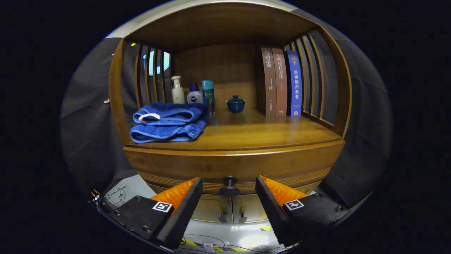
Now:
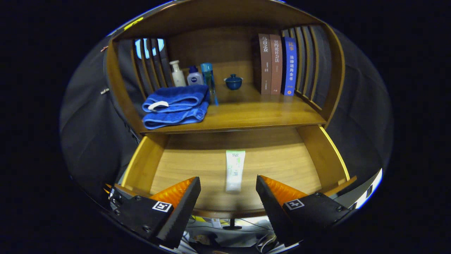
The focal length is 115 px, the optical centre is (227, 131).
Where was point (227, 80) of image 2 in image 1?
[228, 101]
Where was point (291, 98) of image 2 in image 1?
[298, 119]
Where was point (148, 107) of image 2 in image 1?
[138, 117]
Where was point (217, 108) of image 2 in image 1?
[215, 129]
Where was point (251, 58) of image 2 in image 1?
[254, 78]
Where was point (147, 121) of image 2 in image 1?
[134, 132]
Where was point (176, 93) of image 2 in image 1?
[172, 108]
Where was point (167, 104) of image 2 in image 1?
[158, 117]
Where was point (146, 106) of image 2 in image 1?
[137, 116]
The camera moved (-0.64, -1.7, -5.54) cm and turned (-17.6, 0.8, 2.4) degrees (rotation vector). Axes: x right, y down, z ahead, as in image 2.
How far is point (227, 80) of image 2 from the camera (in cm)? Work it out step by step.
Match in image 1: (228, 101)
Lens distortion: too large to triangulate
Estimated depth: about 39.4 cm
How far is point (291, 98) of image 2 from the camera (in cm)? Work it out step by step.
Match in image 1: (298, 119)
Lens distortion: too large to triangulate
Estimated depth: about 34.1 cm
